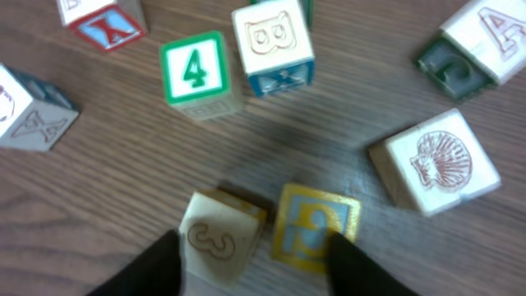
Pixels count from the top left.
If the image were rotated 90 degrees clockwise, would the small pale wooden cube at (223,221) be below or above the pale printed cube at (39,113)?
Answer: below
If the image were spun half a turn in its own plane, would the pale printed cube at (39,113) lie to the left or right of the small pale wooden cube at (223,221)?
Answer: right
